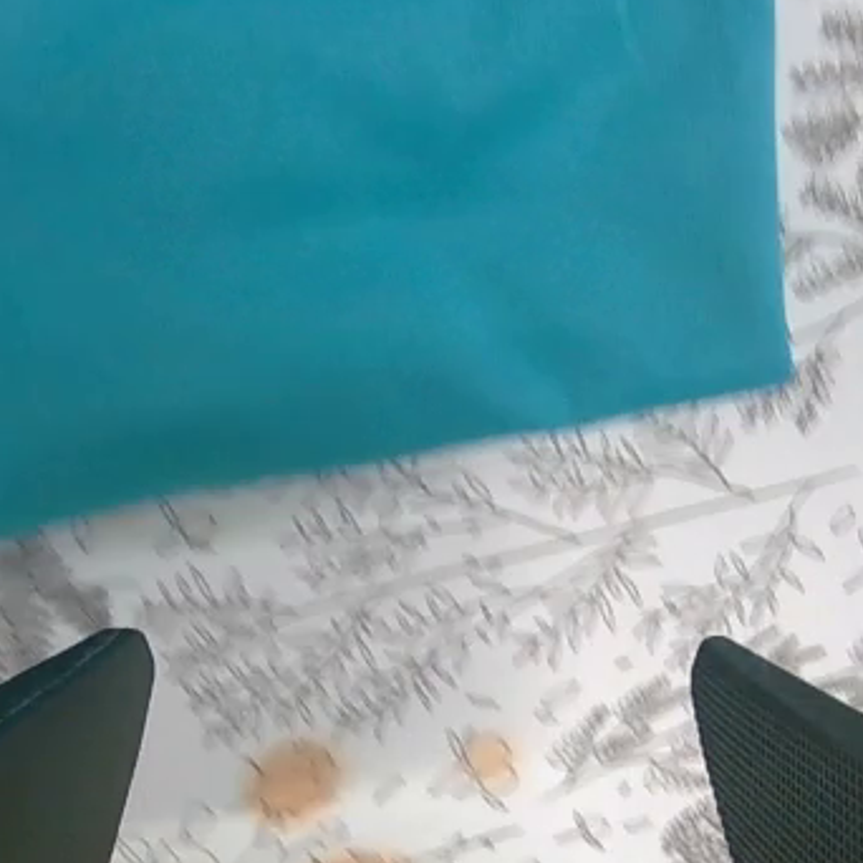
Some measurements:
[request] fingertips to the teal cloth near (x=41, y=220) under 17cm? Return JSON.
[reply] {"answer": true}
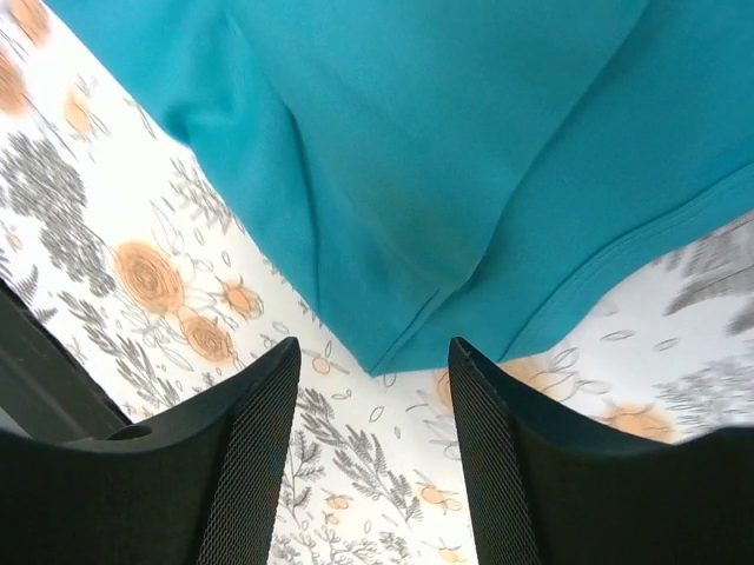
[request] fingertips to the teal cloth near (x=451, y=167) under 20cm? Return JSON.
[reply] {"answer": true}
